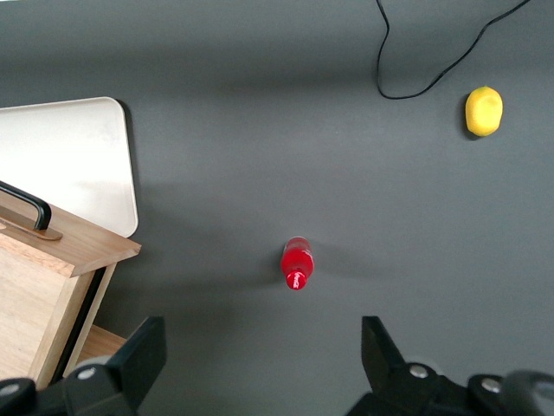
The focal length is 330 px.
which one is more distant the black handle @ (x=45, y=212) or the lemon the lemon
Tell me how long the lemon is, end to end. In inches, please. 3.3 inches
